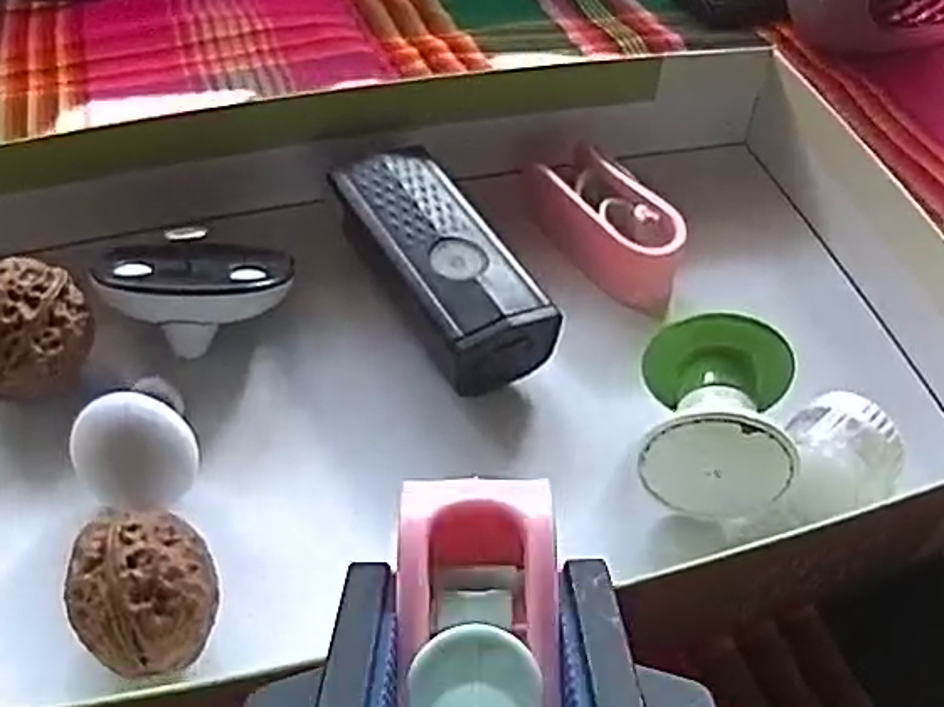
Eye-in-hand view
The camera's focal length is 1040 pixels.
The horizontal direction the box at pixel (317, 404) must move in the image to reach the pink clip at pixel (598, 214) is right.
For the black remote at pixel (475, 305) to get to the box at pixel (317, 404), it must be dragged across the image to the left.
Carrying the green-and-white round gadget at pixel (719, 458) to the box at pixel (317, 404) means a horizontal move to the left in the frame.
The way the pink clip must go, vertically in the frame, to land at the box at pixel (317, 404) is down.
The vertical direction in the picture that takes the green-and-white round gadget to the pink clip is up.
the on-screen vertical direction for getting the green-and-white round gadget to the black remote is up
